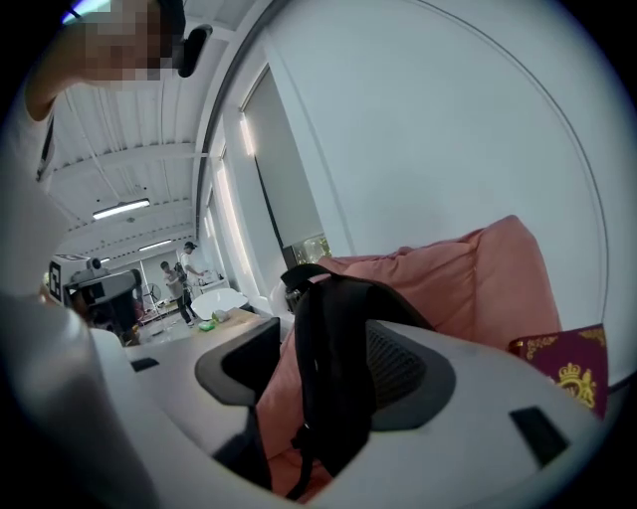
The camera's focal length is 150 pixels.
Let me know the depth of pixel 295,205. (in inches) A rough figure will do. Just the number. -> 42
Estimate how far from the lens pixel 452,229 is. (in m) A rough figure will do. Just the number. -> 0.32
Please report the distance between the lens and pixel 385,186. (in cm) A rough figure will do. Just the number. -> 41
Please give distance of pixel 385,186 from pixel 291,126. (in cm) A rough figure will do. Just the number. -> 53
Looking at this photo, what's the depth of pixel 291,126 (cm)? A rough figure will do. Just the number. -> 58
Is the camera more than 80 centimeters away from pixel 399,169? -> nope
